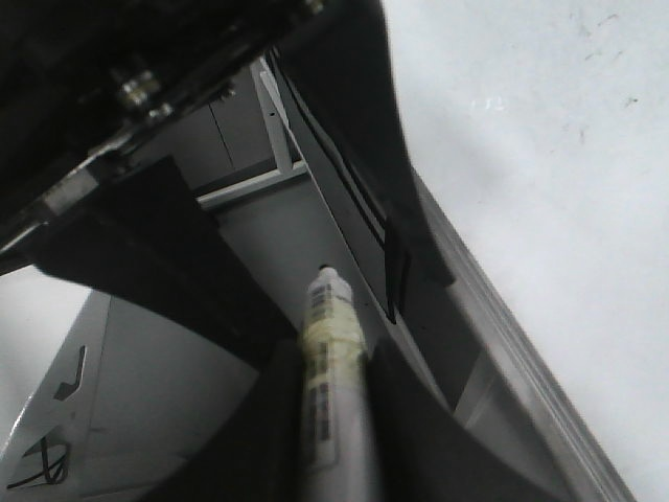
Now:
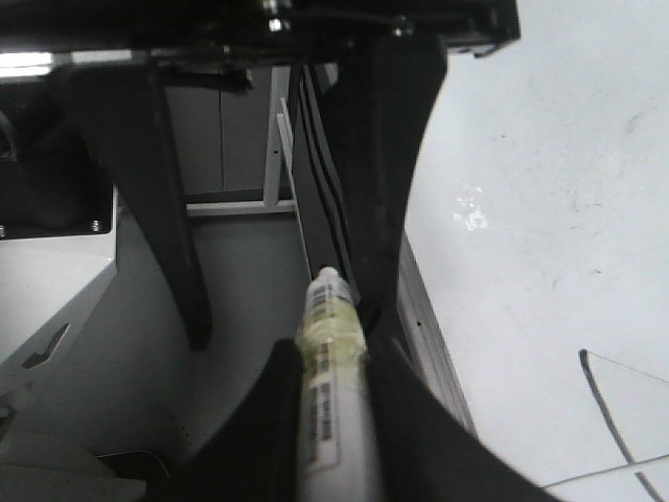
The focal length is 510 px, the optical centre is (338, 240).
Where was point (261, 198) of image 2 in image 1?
[275, 166]
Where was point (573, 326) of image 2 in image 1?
[619, 179]
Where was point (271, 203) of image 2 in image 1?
[286, 168]
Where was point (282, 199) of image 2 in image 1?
[295, 161]
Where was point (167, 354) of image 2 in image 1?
hidden
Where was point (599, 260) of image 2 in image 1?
[632, 86]
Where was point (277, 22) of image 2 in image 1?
moved
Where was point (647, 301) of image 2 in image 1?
out of view
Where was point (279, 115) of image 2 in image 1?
[262, 74]
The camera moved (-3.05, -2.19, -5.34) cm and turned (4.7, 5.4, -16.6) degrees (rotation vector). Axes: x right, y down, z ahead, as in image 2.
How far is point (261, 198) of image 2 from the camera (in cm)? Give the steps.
Same point in image 1: (275, 166)
Lens distortion: small
Without the rotation = (275, 166) rotated by (-4.7, -5.4, 16.6) degrees = (245, 185)
Parallax in x = 245 − 261 = -16 px
Pixels from centre = 245 − 338 = -93 px
Depth = (focal length × move right − pixels from centre × move ahead) ÷ parallax = (510 × (-3.05) − (-93) × (-5.34)) ÷ (-16) = (-1555.5 − 496.62) ÷ (-16) = -2052.12 ÷ (-16) = 128.3 cm
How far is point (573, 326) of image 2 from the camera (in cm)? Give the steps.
Same point in image 1: (619, 179)
Lens distortion: small
Without the rotation = (619, 179) rotated by (-4.7, -5.4, 16.6) degrees = (559, 295)
Parallax in y = 295 − 326 = -31 px
Pixels from centre = 295 − 240 = 55 px
Depth = (focal length × move down − pixels from centre × move ahead) ÷ parallax = (510 × (-2.19) − 55 × (-5.34)) ÷ (-31) = (-1116.9 − (-293.7)) ÷ (-31) = -823.2 ÷ (-31) = 26.6 cm
